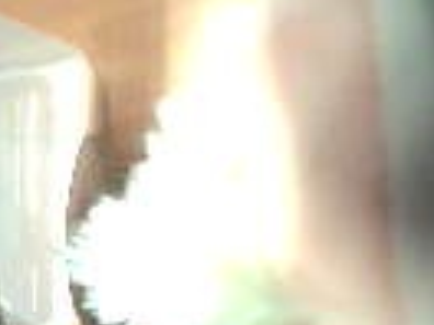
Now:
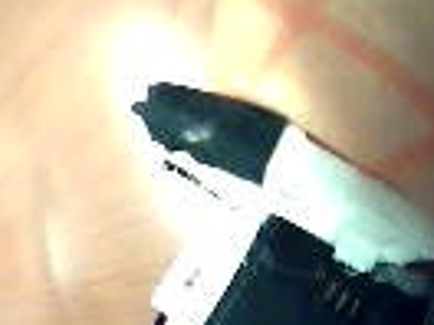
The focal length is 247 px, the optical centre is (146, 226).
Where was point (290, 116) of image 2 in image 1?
moved
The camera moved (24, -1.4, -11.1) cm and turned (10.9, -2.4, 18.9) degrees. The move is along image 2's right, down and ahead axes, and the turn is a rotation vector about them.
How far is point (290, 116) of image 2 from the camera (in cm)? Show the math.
Same point in image 1: it moved, so can't triangulate
Depth ≈ 7.3 cm
